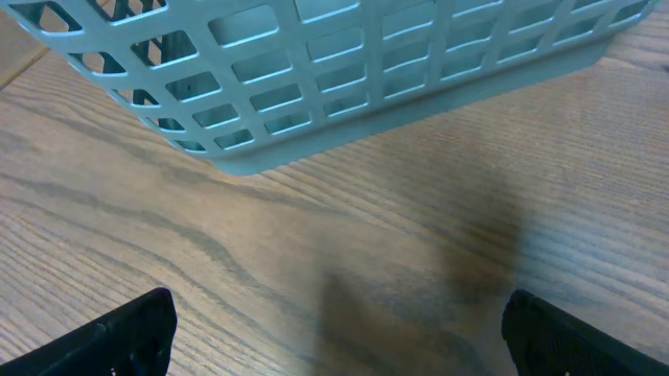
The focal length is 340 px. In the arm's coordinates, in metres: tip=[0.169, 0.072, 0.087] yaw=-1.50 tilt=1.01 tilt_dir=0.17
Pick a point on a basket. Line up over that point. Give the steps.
Basket: at (263, 79)
Spot straight below the gripper: (364, 349)
Gap right in the picture ≈ -0.035 m
Gap up in the picture ≈ 0.108 m
Picture right, in the arm's axes = (cos(yaw), sin(yaw)) = (cos(-1.50), sin(-1.50)) = (0.071, -0.997)
Picture up, in the arm's axes = (-sin(yaw), cos(yaw)) = (0.997, 0.071)
Move = gap right × picture right + gap up × picture up = -0.035 × (0.071, -0.997) + 0.108 × (0.997, 0.071) = (0.105, 0.043) m
Goal = tip + move = (0.169, 0.072) + (0.105, 0.043) = (0.274, 0.115) m
Length of the move = √(0.105² + 0.043²) = 0.113 m
Lined up already (within 0.02 m)? 0.113 ≥ 0.02, so no
